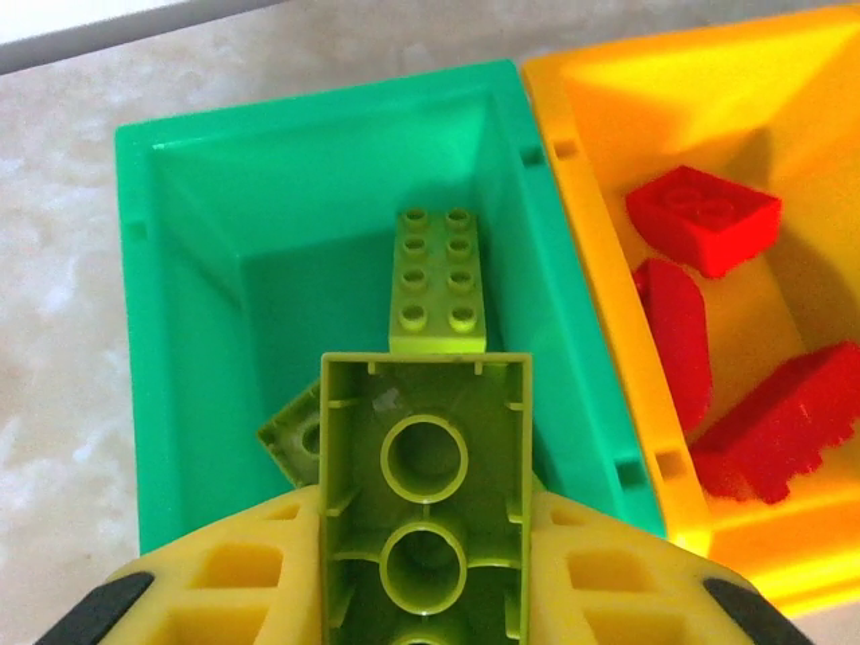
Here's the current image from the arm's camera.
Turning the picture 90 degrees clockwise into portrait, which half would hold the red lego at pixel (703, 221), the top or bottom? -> Bottom.
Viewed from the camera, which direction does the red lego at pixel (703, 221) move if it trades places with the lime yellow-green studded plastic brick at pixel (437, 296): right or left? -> Left.
